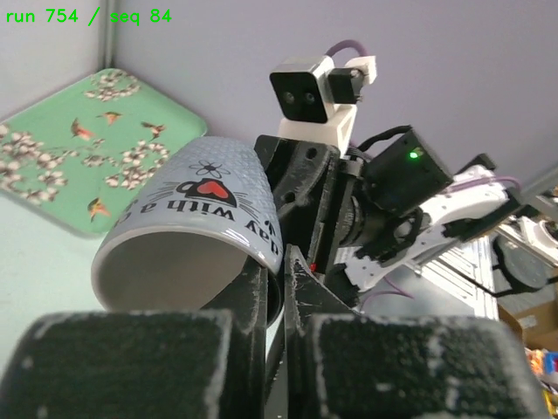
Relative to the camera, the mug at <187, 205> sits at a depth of 0.114 metres.
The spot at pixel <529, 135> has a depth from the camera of 0.698 metres.
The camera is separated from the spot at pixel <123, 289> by 0.138 metres.
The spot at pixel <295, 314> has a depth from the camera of 0.077 metres.
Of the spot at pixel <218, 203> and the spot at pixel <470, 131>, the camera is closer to the spot at pixel <218, 203>.
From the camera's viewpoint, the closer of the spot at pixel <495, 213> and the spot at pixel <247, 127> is the spot at pixel <495, 213>.
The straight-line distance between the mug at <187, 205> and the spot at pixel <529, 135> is 0.817 metres.
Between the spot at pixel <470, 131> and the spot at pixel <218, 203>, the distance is 0.768 metres.
